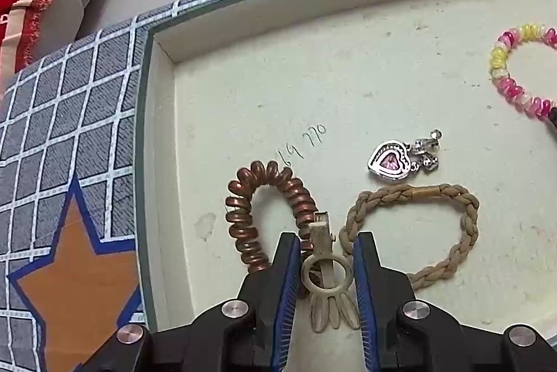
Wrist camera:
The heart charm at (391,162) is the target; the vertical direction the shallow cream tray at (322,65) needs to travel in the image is down.
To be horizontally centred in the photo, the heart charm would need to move left.
